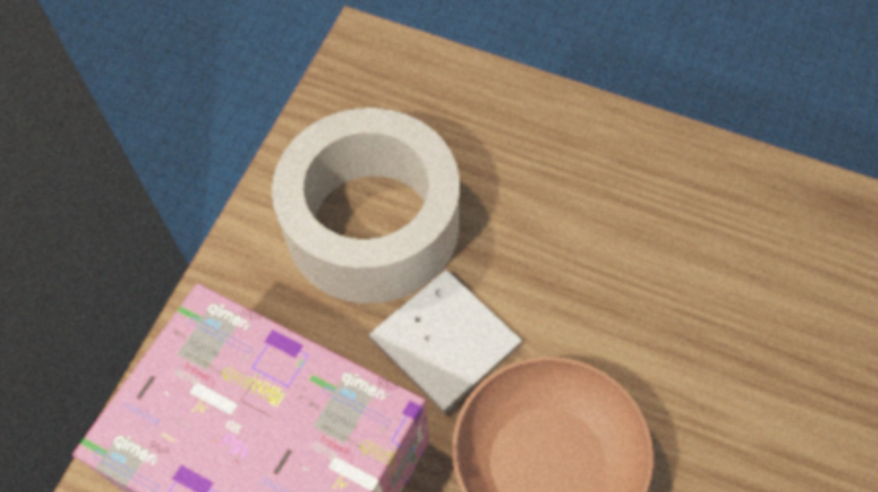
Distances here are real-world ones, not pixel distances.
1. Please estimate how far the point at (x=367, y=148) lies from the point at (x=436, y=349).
14 cm
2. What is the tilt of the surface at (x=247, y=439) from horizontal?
0 degrees
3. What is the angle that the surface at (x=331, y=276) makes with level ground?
90 degrees
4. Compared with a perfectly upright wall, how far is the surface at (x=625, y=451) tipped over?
46 degrees
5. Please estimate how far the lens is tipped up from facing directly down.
29 degrees
